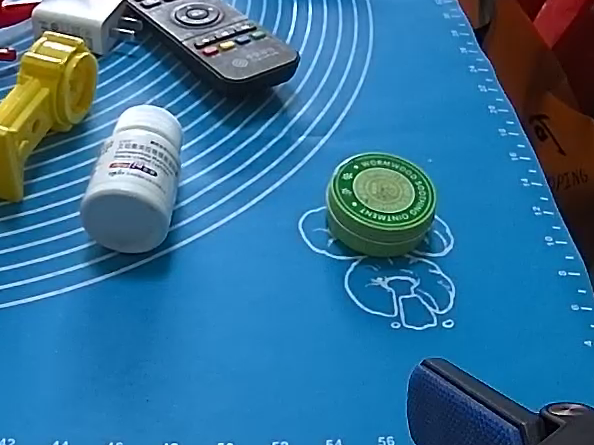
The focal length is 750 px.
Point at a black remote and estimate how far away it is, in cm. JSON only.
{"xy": [196, 26], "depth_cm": 41.0}
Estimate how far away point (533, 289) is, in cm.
30.7
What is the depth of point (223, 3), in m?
0.43
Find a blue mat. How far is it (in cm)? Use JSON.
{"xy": [185, 312], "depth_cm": 30.0}
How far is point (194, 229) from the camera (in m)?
0.33
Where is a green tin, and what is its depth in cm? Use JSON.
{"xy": [379, 203], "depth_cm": 31.8}
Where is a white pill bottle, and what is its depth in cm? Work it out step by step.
Pixel: (134, 178)
Opposite edges: (93, 170), (177, 188)
Apparent size = √((177 − 93)² + (188 − 170)²) = 86 px
True size ≈ 3.6 cm
Depth = focal length × true size ÷ apparent size = 750 × 3.6 ÷ 86 = 31.4 cm
